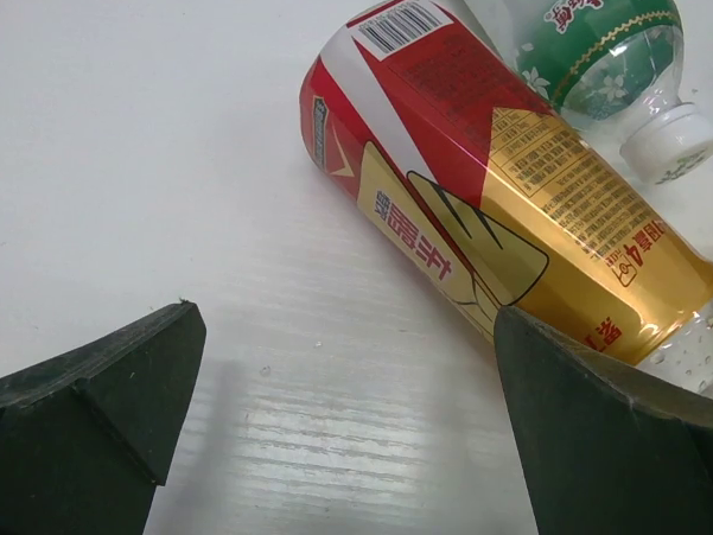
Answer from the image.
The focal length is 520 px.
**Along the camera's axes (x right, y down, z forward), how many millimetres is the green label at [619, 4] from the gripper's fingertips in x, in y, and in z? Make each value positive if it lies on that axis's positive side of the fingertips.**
(101, -111, 41)

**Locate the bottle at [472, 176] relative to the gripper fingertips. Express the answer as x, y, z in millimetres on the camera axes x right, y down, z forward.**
(37, -40, 0)

